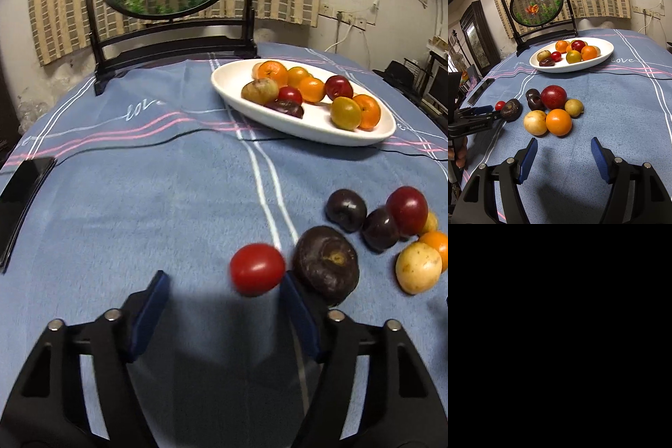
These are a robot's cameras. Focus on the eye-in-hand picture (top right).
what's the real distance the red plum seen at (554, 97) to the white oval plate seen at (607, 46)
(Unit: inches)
About 9.8 inches, straight-line.
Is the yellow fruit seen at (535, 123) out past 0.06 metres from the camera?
yes
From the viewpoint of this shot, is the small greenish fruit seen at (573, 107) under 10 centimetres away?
no
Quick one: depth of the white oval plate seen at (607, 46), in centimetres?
24.9 centimetres.
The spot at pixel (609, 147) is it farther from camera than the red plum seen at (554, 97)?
no
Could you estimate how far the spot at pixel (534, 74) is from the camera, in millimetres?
The spot at pixel (534, 74) sits about 288 millimetres away.
